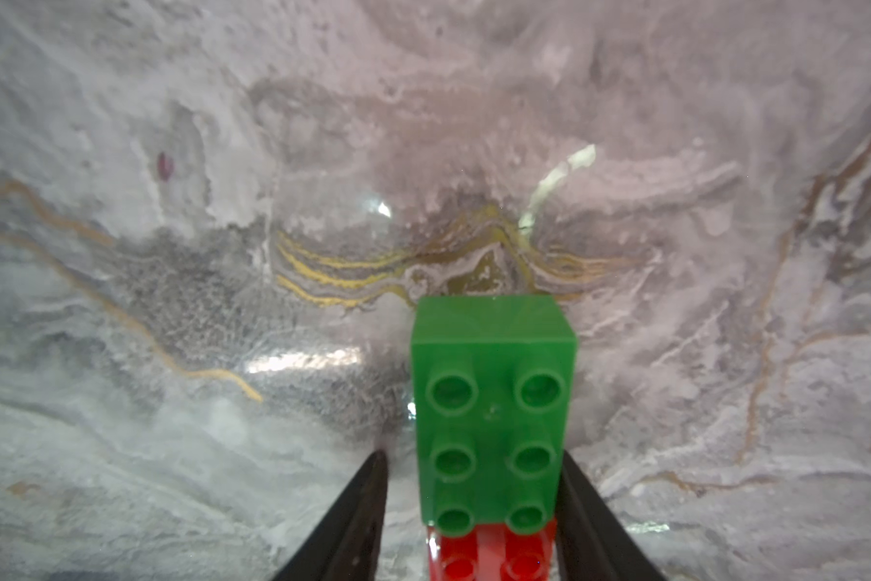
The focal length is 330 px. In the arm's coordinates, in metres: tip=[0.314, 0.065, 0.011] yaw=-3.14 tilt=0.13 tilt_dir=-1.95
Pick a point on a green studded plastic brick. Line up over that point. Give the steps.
Green studded plastic brick: pixel (492, 400)
Where the gripper would land: (467, 469)
Error right in the picture ≈ 0.003 m
Error up in the picture ≈ 0.037 m
Picture right, in the arm's axes = (cos(yaw), sin(yaw)) = (cos(-3.14), sin(-3.14)) = (-1.000, -0.002)
Picture up, in the arm's axes = (-sin(yaw), cos(yaw)) = (0.002, -1.000)
Move = error right × picture right + error up × picture up = 0.003 × (-1.000, -0.002) + 0.037 × (0.002, -1.000) = (-0.003, -0.037) m
Goal = tip + move = (0.314, 0.065) + (-0.003, -0.037) = (0.311, 0.028) m
Distance to move = √((-0.003)² + (-0.037)²) = 0.037 m
Already lined up (within 0.02 m)? 0.037 ≥ 0.02, so no
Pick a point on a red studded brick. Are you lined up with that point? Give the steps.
Red studded brick: pixel (490, 556)
Where the gripper would land: (467, 469)
Error right in the picture ≈ 0.005 m
Error up in the picture ≈ -0.008 m
Picture right, in the arm's axes = (cos(yaw), sin(yaw)) = (cos(-3.14), sin(-3.14)) = (-1.000, -0.002)
Picture up, in the arm's axes = (-sin(yaw), cos(yaw)) = (0.002, -1.000)
Move = error right × picture right + error up × picture up = 0.005 × (-1.000, -0.002) + (-0.008) × (0.002, -1.000) = (-0.005, 0.008) m
Goal = tip + move = (0.314, 0.065) + (-0.005, 0.008) = (0.309, 0.073) m
Distance to move = √((-0.005)² + 0.008²) = 0.009 m
Lined up (within 0.02 m)? 0.009 < 0.02, so yes
